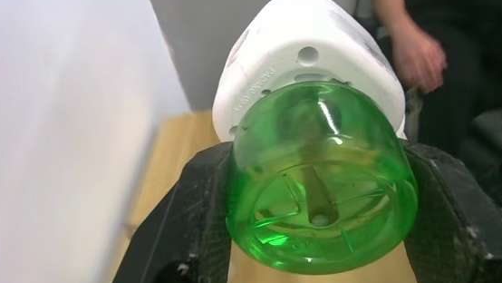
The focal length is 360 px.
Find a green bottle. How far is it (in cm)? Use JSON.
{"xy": [323, 193], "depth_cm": 7.6}
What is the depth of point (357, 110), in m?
0.08
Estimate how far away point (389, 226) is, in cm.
7.8
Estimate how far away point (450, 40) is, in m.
0.87
